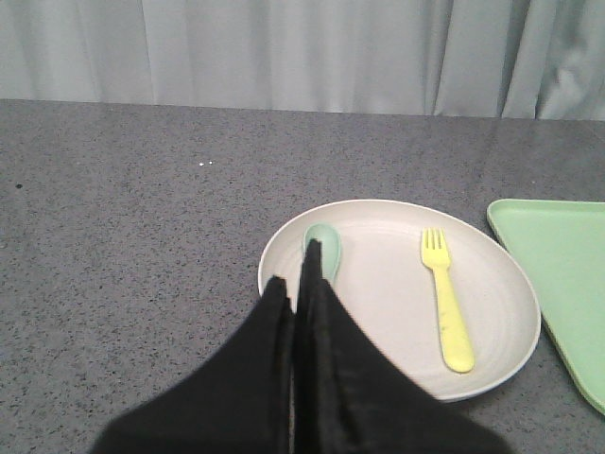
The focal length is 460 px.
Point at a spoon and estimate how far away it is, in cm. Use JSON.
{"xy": [322, 232], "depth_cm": 43.9}
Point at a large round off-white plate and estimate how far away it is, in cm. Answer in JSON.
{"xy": [383, 286], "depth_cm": 41.1}
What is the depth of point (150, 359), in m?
0.341
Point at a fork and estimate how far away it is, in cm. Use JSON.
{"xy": [457, 349], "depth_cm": 34.6}
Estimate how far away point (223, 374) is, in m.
0.071
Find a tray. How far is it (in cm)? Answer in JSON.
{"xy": [553, 236], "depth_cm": 47.8}
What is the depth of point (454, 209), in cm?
51.9
